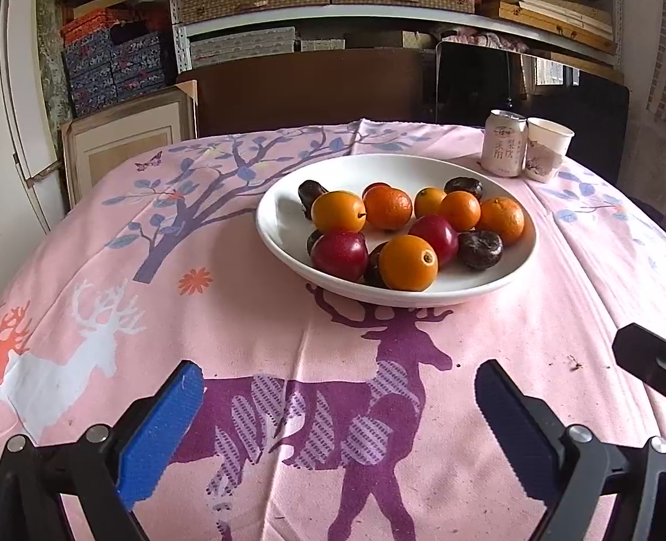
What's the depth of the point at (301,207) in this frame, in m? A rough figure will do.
Looks like 0.33 m.
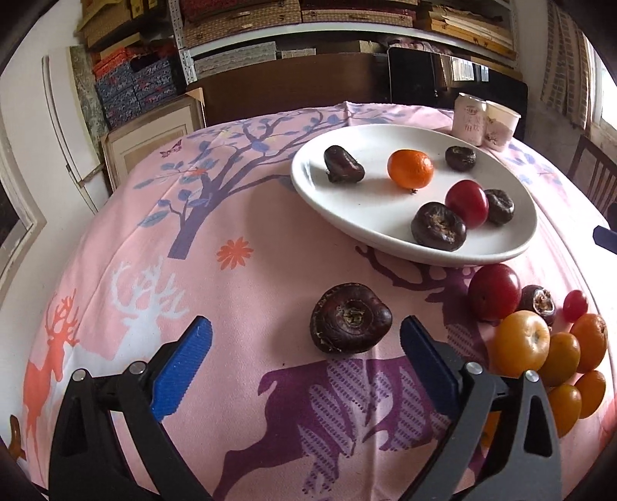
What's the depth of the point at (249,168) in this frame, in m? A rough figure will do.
Looks like 0.29 m.
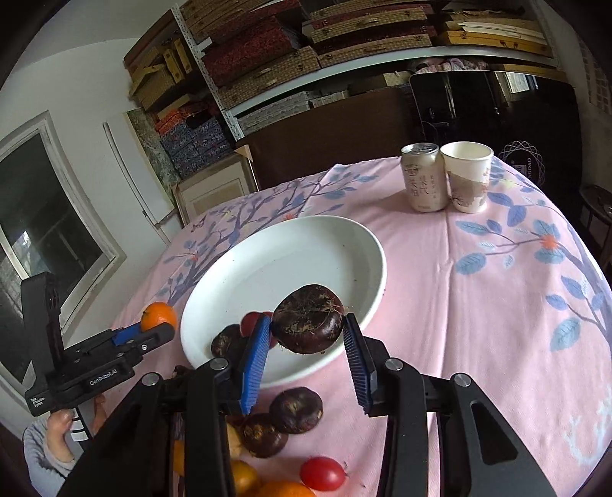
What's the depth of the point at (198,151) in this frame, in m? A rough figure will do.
Looks like 1.27 m.
